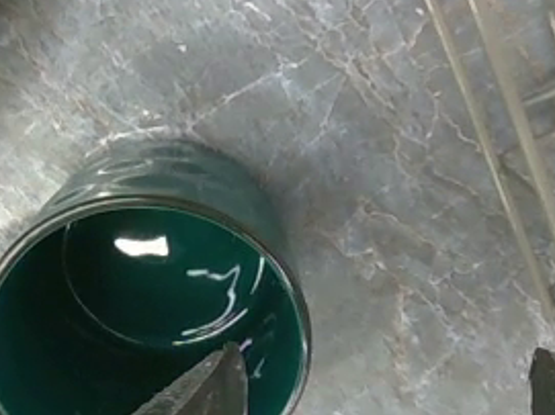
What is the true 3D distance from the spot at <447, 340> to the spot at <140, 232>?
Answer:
about 12.8 cm
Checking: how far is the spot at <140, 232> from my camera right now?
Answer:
about 29.6 cm
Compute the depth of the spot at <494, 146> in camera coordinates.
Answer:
about 29.8 cm
